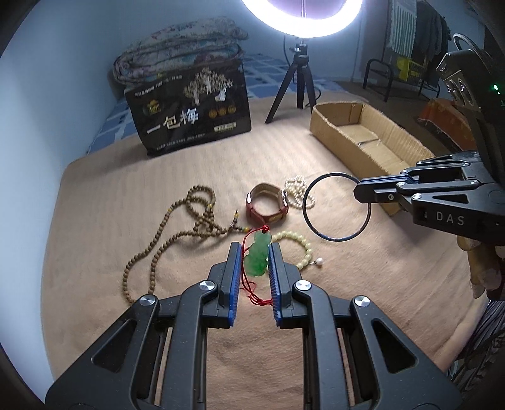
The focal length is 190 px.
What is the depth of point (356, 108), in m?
0.388
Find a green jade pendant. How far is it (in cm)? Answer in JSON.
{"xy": [255, 261], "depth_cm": 12.0}
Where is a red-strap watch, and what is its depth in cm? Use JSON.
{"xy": [264, 188], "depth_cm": 28.9}
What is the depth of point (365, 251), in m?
0.221
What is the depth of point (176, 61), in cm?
77.3
